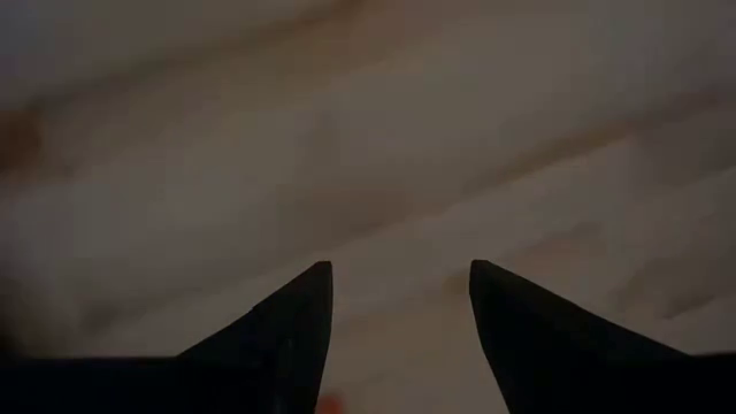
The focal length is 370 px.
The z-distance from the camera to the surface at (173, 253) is 0.232 m.
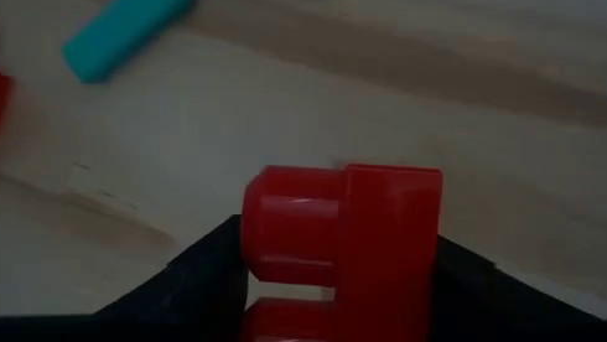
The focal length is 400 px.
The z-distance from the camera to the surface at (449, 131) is 0.202 m.
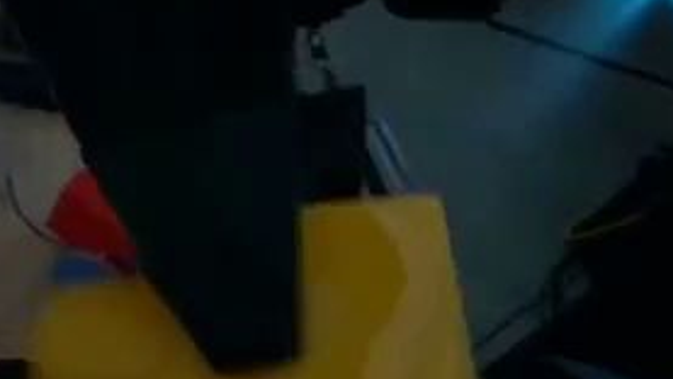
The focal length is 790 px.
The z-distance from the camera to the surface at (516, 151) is 2.886 m.
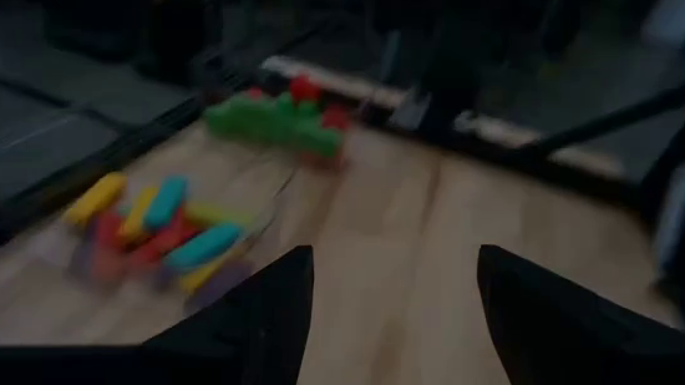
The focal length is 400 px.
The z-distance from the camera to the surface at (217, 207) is 0.509 m.
